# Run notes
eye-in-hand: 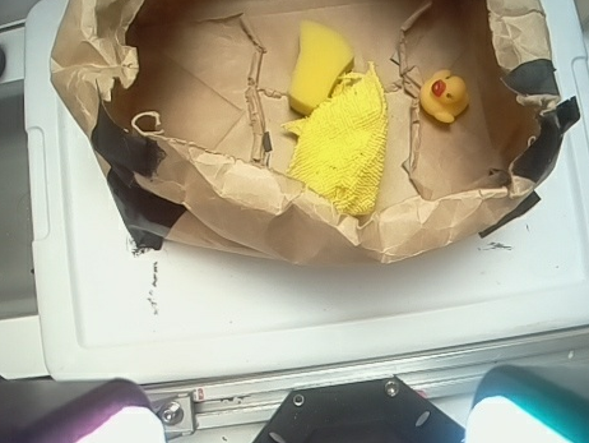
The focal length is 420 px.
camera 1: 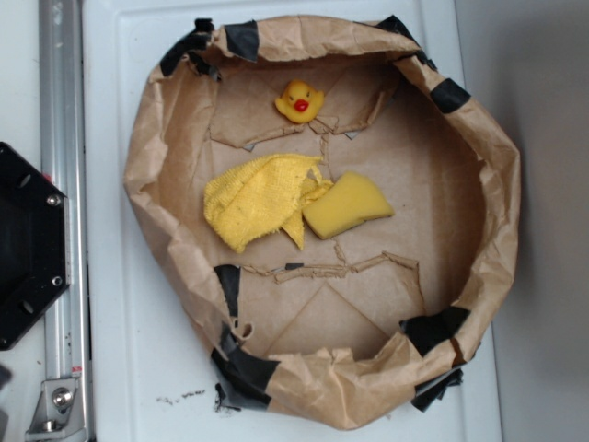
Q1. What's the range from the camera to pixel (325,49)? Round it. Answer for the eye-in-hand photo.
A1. The estimated depth of pixel (325,49) from the camera is 11 inches.

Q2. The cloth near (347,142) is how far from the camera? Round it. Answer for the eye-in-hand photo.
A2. The distance from the camera to the cloth near (347,142) comes out to 10 inches.

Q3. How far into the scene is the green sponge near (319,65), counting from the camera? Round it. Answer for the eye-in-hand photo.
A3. The green sponge near (319,65) appears at a camera distance of 11 inches.

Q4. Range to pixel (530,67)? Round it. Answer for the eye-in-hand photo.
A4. The camera is separated from pixel (530,67) by 8 inches.

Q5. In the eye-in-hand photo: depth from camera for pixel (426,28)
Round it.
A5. Seen from the camera, pixel (426,28) lies at a depth of 12 inches.

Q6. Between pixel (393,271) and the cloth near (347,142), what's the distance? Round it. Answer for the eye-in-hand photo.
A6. The direct distance between pixel (393,271) and the cloth near (347,142) works out to 4 inches.

